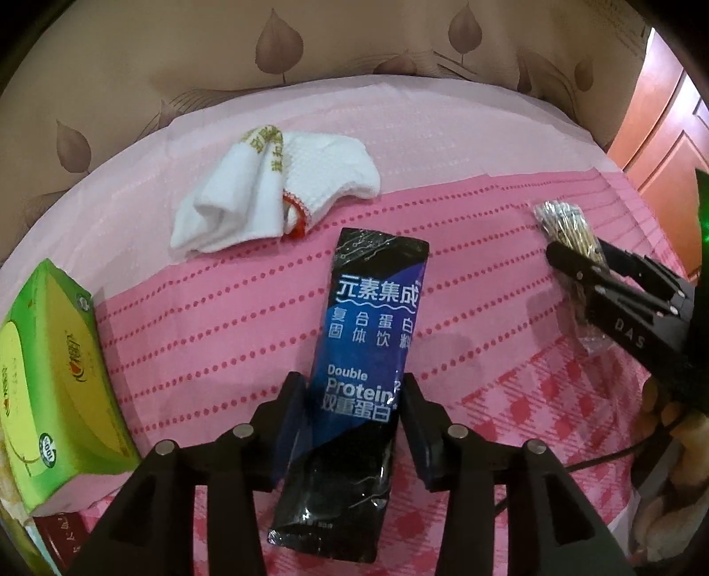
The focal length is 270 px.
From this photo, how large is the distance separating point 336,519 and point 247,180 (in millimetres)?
153

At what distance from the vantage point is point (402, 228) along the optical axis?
0.521 feet

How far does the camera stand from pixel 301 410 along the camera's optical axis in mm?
101

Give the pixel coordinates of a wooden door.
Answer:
(664, 146)

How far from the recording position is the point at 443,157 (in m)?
0.189

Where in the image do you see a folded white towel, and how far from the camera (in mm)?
(275, 196), 124 mm

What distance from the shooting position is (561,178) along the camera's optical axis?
19.9 centimetres

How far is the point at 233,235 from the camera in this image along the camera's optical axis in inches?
5.06

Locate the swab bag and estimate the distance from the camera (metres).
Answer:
[564, 225], 0.150 metres

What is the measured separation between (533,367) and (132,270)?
267mm

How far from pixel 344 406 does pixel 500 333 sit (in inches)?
3.71

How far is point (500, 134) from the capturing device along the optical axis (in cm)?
21.7

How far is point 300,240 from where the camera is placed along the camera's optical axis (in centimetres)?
15.4

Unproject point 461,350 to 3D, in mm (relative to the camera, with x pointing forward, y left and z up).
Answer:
(130, -57, -24)

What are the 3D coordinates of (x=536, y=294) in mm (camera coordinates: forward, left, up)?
(144, -120, 7)

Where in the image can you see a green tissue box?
(52, 381)

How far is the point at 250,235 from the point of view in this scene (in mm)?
129

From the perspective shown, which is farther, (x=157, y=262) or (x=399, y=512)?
(x=157, y=262)

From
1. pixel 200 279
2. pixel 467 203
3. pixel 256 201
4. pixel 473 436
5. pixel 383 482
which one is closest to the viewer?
pixel 473 436

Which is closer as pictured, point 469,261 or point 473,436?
point 473,436

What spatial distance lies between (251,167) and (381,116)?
0.540 feet
